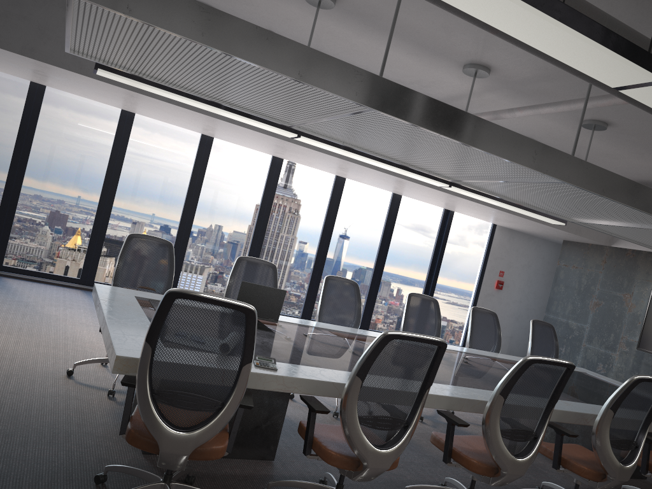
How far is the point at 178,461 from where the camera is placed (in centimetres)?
247

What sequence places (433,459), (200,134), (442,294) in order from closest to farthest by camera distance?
1. (433,459)
2. (200,134)
3. (442,294)

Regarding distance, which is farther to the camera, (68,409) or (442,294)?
(442,294)

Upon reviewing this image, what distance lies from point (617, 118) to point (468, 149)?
269 cm

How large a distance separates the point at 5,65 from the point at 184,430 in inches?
227

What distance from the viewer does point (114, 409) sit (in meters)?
3.92

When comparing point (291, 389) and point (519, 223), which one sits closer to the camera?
point (291, 389)

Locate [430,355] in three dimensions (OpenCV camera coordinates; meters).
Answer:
(0.54, 0.57, 2.91)

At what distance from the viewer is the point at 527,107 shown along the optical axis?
5.37 m

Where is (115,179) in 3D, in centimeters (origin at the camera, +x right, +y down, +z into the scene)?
(-295, -92, 793)

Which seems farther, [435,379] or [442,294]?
[442,294]

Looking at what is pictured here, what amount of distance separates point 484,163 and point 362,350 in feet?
5.43

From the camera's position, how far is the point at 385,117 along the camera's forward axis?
137 inches

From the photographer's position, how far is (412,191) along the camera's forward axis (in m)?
8.81

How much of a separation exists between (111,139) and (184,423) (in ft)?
20.5

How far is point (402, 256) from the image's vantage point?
10101 millimetres

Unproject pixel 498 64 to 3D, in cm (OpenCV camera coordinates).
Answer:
(152, -158, 495)

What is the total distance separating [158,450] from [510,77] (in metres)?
4.38

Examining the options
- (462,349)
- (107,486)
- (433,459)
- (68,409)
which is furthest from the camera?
(462,349)

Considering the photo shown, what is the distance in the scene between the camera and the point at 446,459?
11.1 feet

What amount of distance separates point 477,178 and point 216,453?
10.6 feet

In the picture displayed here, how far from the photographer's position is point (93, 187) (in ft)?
25.7

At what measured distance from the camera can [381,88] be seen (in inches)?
129
